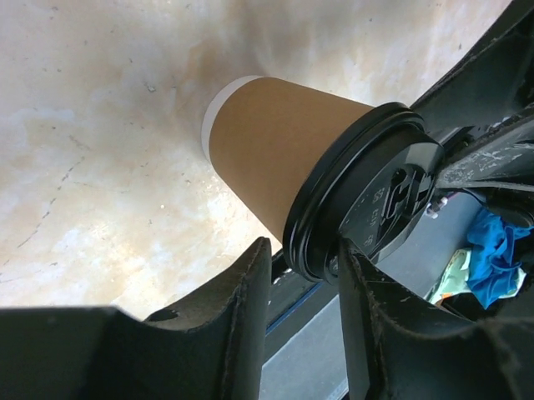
Q: Does the direction the gripper faces take it within 0.02 metres of the brown cup?
A: no
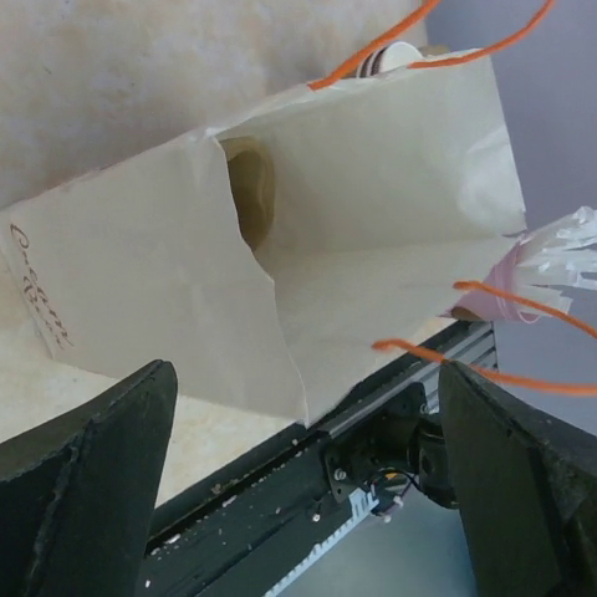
Q: Does the direction the gripper faces take it within 0.043 metres of the paper bag at pixel 147,285?
A: no
